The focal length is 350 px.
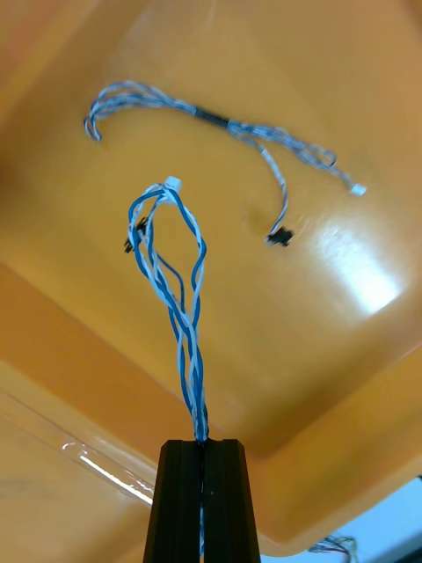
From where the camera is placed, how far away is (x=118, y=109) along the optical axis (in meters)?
0.190

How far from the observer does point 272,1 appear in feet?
0.584

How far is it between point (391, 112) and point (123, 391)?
237 millimetres

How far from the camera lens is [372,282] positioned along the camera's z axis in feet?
0.787

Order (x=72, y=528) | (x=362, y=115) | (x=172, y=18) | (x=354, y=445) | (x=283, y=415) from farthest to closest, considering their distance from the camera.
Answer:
(x=72, y=528)
(x=283, y=415)
(x=354, y=445)
(x=362, y=115)
(x=172, y=18)

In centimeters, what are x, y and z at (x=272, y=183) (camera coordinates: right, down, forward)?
(4.2, -6.0, 21.1)

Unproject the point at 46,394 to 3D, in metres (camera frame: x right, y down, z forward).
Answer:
(-0.083, 0.060, 0.182)

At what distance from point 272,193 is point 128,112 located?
3.76 inches

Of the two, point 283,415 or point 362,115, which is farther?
point 283,415

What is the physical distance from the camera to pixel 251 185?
8.30 inches

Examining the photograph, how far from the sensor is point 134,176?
0.672 ft

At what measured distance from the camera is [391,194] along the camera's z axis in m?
0.218

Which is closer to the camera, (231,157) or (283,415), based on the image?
(231,157)

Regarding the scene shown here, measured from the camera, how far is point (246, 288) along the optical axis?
0.776 ft

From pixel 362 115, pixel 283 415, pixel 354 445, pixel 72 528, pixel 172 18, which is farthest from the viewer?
pixel 72 528

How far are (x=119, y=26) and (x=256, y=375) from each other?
23.6cm

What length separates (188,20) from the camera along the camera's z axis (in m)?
0.178

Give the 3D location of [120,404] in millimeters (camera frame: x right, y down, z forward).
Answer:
(-52, 77, 216)

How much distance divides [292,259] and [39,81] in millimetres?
180

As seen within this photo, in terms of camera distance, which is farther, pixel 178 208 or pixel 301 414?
pixel 301 414

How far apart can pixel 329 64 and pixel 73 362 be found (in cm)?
22.6

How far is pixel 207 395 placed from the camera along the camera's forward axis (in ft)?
0.879

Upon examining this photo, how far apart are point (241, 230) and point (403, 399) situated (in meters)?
0.167
